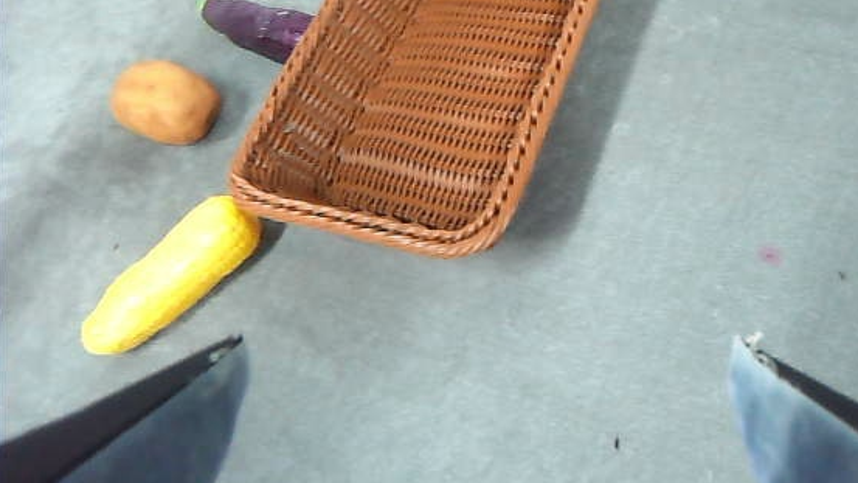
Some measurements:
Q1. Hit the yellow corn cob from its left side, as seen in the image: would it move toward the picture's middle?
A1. Yes.

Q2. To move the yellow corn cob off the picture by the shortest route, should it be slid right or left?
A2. Left.

